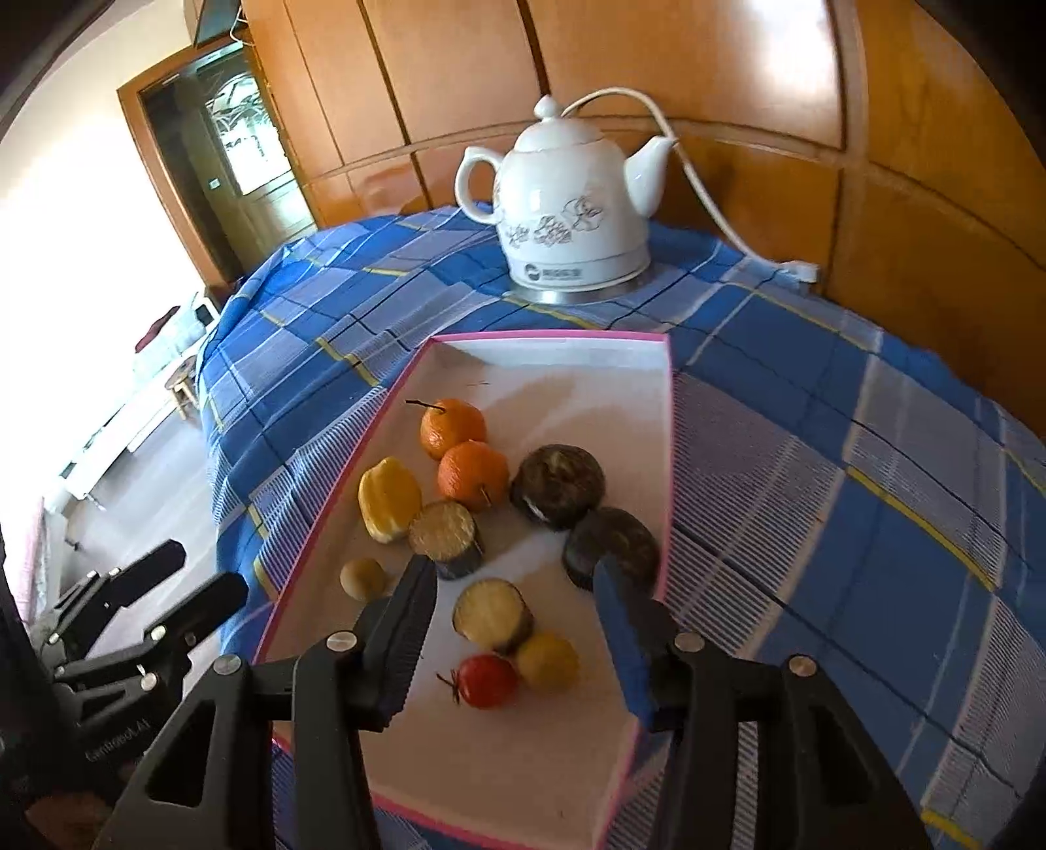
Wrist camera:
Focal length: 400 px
Operator: To pick up the tangerine @ (474, 473), how wide is it across, in cm? Use a full sentence.
Robot: The estimated width of the tangerine @ (474, 473) is 3.8 cm.
Operator: Does the shallow pink-rimmed tray @ (535, 774) or the white kettle @ (575, 204) sit farther from the camera? Use a full sentence.
Robot: Of the shallow pink-rimmed tray @ (535, 774) and the white kettle @ (575, 204), the camera is farther from the white kettle.
Operator: Now find how far the shallow pink-rimmed tray @ (535, 774) is from the tangerine @ (474, 473). [cm] Use a full sentence.
Robot: distance from the tangerine @ (474, 473) to the shallow pink-rimmed tray @ (535, 774) is roughly 15.0 cm
